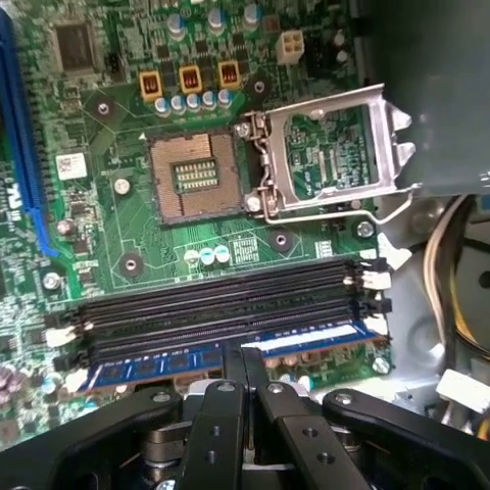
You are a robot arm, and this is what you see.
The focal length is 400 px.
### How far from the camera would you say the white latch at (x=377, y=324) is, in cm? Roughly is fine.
19 cm

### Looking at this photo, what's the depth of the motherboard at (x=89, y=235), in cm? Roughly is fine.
19 cm

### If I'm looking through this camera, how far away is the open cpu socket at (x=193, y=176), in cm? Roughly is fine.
19 cm

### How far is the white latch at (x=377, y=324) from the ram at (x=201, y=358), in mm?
85 mm

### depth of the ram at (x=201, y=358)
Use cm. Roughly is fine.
19 cm

